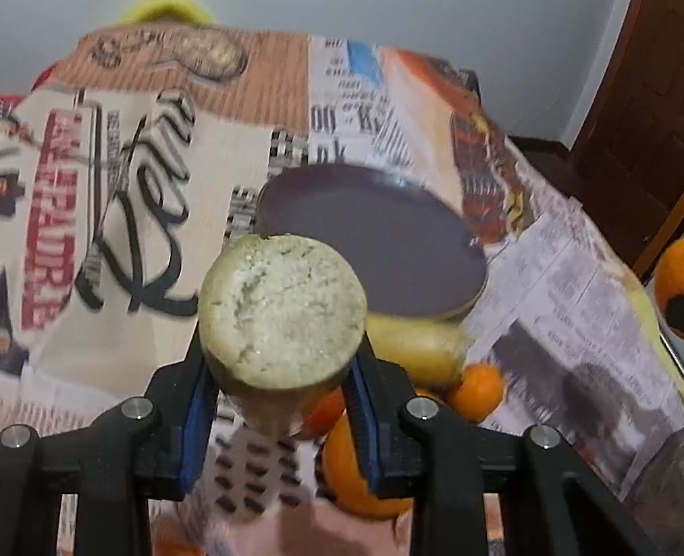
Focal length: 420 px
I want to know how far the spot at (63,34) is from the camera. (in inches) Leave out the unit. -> 35.8
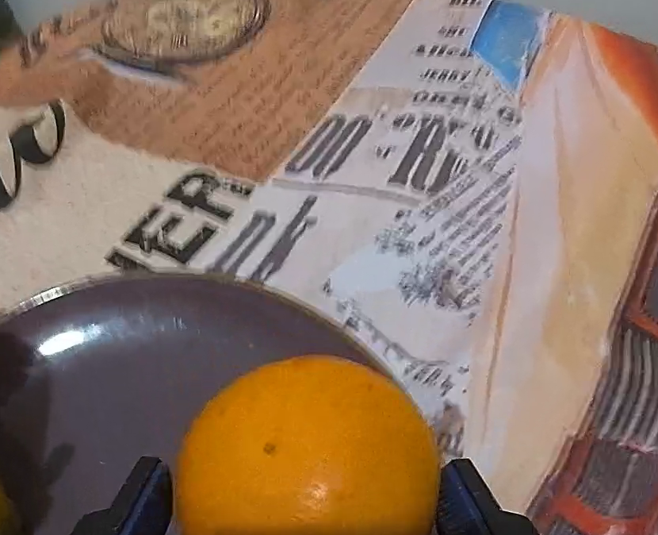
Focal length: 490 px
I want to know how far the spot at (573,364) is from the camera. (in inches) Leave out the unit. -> 6.2
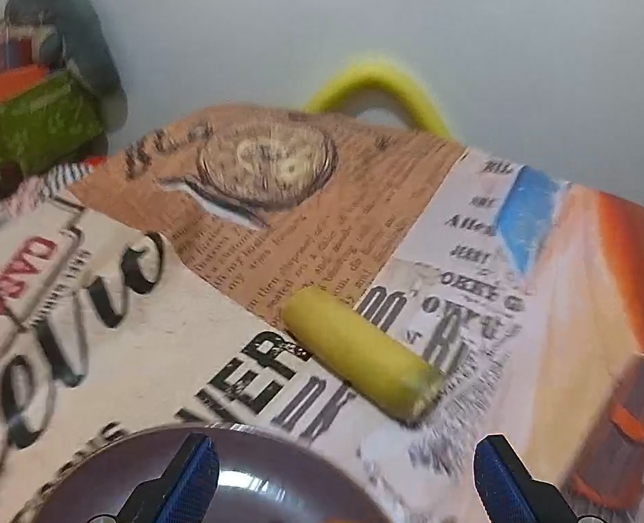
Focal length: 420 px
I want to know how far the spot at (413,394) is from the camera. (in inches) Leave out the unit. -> 8.7
